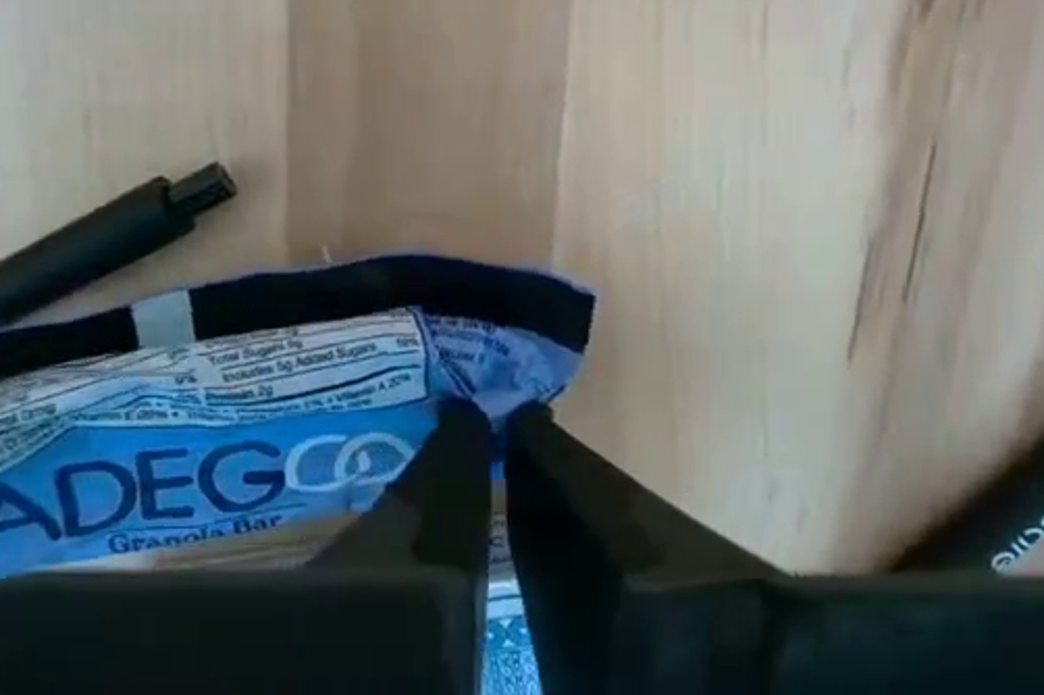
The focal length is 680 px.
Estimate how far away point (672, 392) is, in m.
0.119
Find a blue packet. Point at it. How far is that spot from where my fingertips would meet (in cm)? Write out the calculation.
Where the fingertips would meet: at (503, 437), depth ≈ 10.9 cm
Blue packet: at (204, 415), depth ≈ 9.8 cm
Forward = object depth - fingertip depth = 9.8 - 10.9 = -1.1 cm
Right of the fingertips ≈ -4.4 cm
Down from the fingertips ≈ -0.5 cm
Distance = √(forward² + right² + down²) = √((-1.1)² + (-4.4)² + (-0.5)²) = 4.6 cm
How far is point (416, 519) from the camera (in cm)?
6.7
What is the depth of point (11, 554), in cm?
9.8
